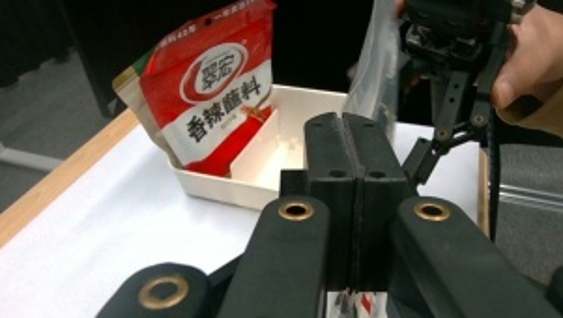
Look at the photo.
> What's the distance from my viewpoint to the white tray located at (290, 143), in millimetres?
563 millimeters from the camera.
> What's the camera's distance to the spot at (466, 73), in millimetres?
It's about 246 millimeters away.
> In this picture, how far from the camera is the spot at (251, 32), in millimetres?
The camera is 430 millimeters from the spot at (251, 32).
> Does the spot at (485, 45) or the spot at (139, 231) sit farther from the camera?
That's the spot at (139, 231).
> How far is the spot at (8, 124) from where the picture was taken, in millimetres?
2028 millimeters or so.
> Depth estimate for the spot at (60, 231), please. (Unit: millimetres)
489 millimeters.
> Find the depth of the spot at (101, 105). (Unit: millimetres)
The depth is 1637 millimeters.
